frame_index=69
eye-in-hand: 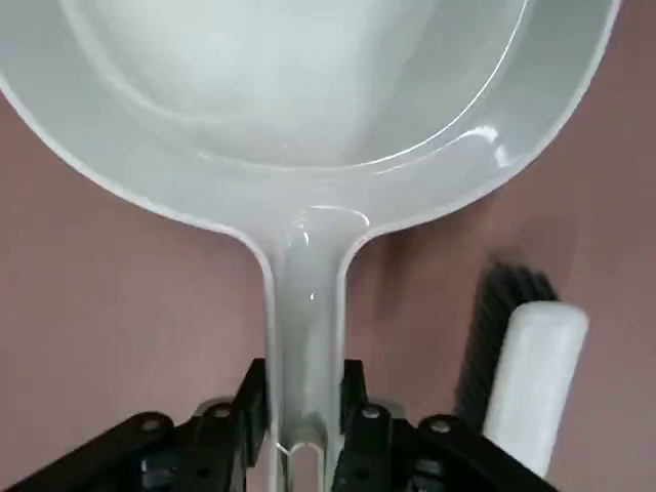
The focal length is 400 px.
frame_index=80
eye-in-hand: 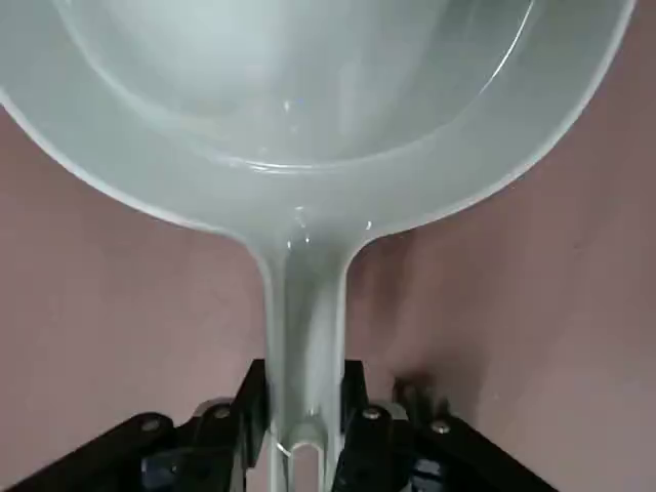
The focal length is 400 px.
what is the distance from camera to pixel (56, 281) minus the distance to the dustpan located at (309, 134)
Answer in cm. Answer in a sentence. How much farther pixel (56, 281) is than the dustpan located at (309, 134) from the camera: 4.3 centimetres.
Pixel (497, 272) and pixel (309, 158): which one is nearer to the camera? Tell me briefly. Depth-wise, of pixel (497, 272) and pixel (309, 158), the nearer is pixel (309, 158).
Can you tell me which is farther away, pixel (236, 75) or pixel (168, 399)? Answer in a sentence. Comparing how far pixel (236, 75) and pixel (168, 399) are from the camera, the farther is pixel (168, 399).
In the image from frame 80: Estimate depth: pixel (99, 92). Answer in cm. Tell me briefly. Pixel (99, 92) appears at a camera distance of 15.6 centimetres.
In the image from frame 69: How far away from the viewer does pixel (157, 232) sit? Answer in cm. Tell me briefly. Pixel (157, 232) has a depth from the camera of 23.4 centimetres.
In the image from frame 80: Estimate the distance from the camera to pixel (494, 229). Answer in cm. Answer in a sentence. From where the picture was taken, pixel (494, 229) is about 19.9 centimetres away.
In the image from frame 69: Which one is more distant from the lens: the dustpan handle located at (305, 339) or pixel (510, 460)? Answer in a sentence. Measured from the camera, the farther of the dustpan handle located at (305, 339) and pixel (510, 460) is the dustpan handle located at (305, 339).
